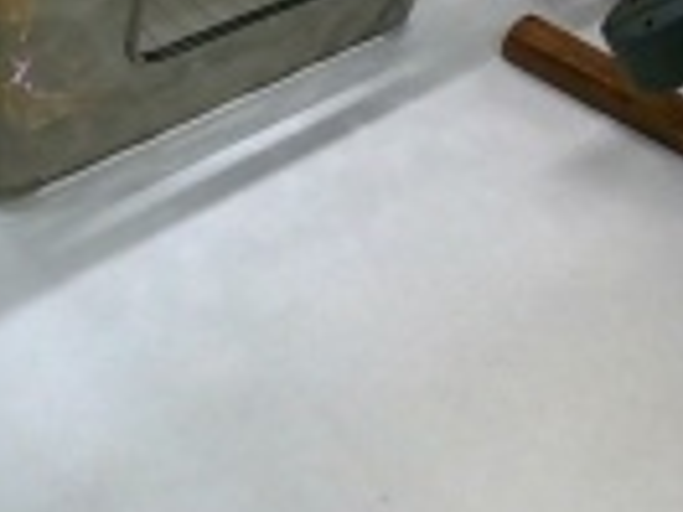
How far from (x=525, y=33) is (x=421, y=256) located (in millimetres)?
91

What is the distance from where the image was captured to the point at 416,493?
23.7 cm

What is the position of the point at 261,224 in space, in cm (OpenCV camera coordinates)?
(-2.0, -0.8, 27.3)

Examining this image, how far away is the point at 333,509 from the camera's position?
0.230 meters

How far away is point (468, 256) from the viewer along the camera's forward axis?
0.935 feet

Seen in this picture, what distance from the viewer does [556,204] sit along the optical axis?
306mm

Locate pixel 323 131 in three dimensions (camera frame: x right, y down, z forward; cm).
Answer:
(-0.6, -3.3, 29.9)

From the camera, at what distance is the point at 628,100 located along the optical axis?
0.330 metres

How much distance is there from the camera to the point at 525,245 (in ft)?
0.959

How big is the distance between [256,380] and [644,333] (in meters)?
0.101

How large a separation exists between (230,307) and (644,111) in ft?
0.471

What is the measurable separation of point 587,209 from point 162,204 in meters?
0.115

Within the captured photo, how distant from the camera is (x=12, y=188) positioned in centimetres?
25.0

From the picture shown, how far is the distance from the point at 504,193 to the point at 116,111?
4.22 inches

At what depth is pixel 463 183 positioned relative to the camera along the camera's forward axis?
30.1 centimetres

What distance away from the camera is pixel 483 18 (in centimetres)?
35.1

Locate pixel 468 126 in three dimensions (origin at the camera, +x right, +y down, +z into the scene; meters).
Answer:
(0.034, -0.036, 0.317)

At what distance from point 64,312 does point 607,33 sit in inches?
6.27
